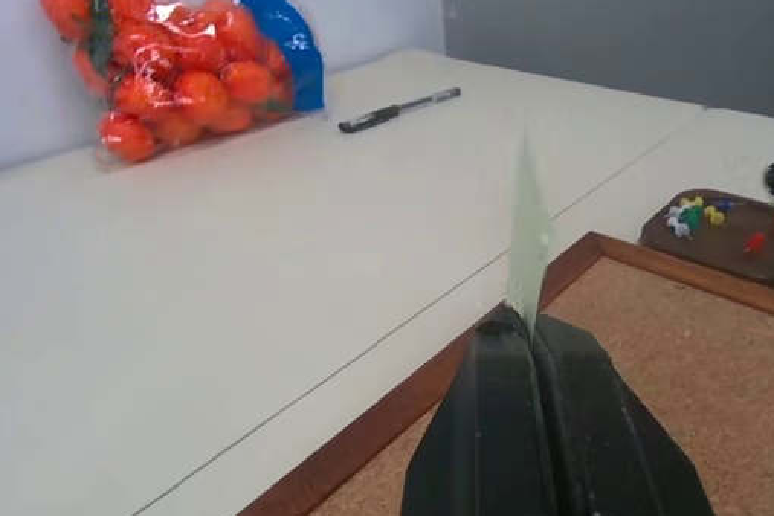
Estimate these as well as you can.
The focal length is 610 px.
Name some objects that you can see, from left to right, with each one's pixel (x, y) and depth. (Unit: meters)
black pen: [382, 115], 0.552 m
push pin: [754, 245], 0.323 m

